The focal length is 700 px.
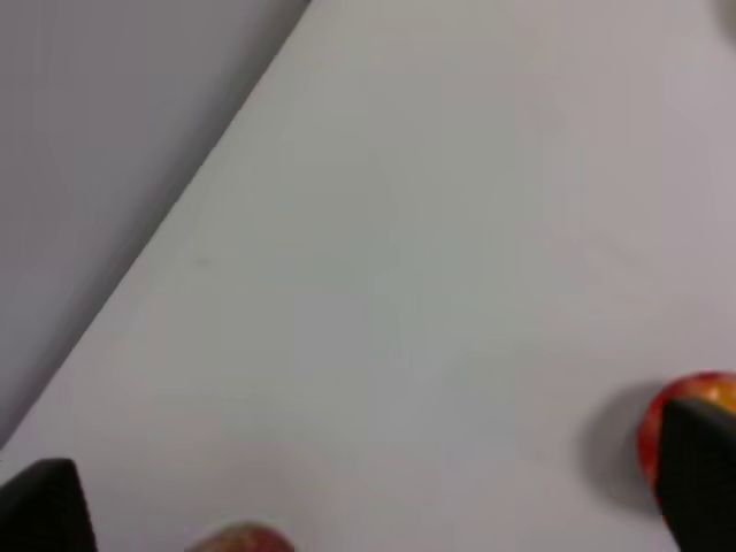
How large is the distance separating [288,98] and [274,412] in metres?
0.183

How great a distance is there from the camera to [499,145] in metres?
0.385

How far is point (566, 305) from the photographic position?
365mm

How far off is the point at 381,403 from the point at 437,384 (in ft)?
0.105

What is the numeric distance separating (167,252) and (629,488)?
0.283 m

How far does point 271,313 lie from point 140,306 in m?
0.080

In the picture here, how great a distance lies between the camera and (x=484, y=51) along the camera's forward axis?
1.297 ft

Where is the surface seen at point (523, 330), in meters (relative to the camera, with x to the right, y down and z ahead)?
(0.079, 0.026, 0.367)

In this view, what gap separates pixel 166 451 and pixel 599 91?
1.019ft

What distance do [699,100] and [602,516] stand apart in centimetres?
21.9

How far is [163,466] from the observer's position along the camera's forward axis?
39.5cm

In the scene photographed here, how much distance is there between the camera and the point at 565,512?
34.9 cm

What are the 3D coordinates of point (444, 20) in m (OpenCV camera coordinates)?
(0.040, -0.150, 0.404)

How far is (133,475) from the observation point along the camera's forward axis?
0.398 m

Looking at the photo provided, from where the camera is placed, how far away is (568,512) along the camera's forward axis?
34.9 centimetres

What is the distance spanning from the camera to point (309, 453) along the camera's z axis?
0.380m

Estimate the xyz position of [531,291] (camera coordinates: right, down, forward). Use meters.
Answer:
(0.083, 0.006, 0.370)

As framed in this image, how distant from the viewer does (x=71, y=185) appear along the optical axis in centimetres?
40.7
